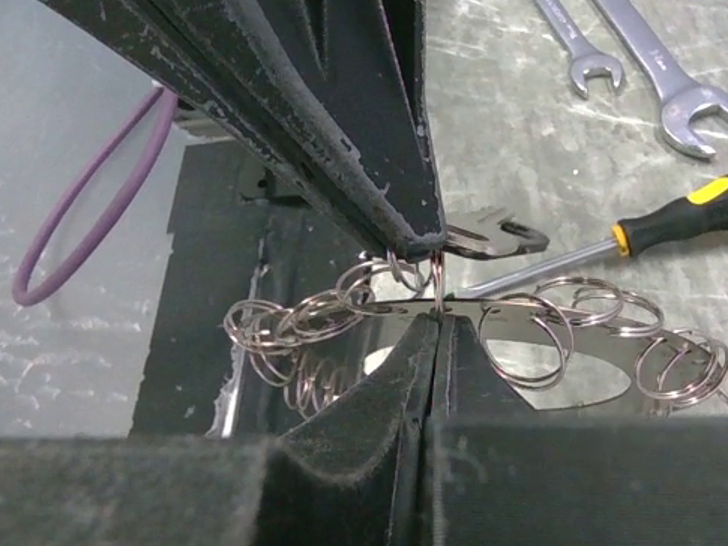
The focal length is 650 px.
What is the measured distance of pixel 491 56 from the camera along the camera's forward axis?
417mm

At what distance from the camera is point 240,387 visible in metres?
0.355

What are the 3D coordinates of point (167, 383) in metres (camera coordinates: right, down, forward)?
(-0.102, 0.058, 0.366)

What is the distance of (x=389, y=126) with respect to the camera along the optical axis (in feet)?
0.384

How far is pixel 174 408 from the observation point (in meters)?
0.358

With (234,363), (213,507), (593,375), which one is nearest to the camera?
(213,507)

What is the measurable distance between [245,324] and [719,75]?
1.031ft

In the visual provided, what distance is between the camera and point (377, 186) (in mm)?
112

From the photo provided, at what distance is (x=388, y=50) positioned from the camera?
12.3cm

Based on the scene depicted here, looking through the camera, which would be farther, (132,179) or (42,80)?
(42,80)

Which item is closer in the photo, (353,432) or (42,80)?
(353,432)

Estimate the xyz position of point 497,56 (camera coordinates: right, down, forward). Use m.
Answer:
(0.088, -0.143, 0.415)

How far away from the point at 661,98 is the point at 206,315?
291 mm

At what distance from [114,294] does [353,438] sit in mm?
351

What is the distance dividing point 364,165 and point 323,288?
26.4cm

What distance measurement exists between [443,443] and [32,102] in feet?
1.766

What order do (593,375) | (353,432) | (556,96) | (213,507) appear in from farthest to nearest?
(556,96) → (593,375) → (353,432) → (213,507)

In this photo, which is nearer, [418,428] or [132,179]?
[418,428]

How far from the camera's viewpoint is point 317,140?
0.347 feet

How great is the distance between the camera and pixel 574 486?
31mm

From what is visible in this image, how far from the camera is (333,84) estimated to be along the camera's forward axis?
0.355 ft

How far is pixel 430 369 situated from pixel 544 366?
223 millimetres

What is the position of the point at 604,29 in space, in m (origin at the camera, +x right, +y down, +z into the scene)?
(0.156, -0.159, 0.400)
